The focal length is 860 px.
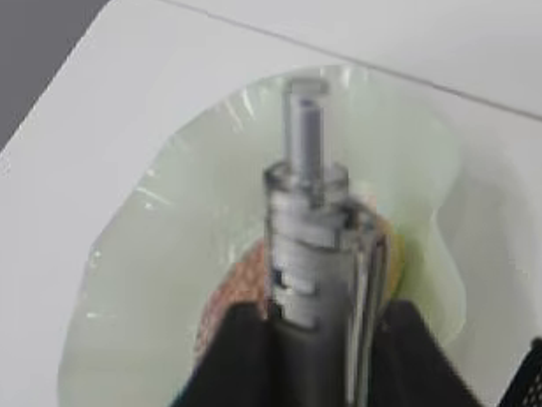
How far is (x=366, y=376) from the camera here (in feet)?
0.35

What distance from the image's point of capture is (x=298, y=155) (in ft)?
0.34

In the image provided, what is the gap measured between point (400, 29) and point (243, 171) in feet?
0.40

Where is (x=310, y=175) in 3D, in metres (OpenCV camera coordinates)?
(0.005, -0.003, 0.105)

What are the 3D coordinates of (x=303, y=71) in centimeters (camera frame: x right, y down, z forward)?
(1.7, -7.1, 46.2)

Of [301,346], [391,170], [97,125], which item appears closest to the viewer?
[301,346]

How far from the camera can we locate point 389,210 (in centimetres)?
41.1

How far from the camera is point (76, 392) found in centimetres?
42.2

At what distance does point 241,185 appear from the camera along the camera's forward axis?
46.1cm

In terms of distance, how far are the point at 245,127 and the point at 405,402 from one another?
1.209ft

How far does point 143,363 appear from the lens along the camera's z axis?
44.1 centimetres

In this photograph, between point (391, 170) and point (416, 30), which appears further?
point (416, 30)

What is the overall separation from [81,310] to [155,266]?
4.3 cm

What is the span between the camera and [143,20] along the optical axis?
66.5 centimetres

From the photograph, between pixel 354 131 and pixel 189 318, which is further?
pixel 189 318

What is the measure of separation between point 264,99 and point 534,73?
0.446 feet

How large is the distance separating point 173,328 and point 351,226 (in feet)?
1.18

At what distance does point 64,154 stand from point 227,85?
0.523 ft

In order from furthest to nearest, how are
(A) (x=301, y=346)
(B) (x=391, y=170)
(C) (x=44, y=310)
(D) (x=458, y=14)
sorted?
(C) (x=44, y=310) > (D) (x=458, y=14) > (B) (x=391, y=170) > (A) (x=301, y=346)

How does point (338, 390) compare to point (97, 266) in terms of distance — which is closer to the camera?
point (338, 390)

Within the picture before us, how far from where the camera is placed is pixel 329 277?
0.11m

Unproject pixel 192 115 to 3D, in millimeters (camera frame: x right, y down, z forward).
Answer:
(-51, -57, 563)

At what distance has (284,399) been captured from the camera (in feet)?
0.37
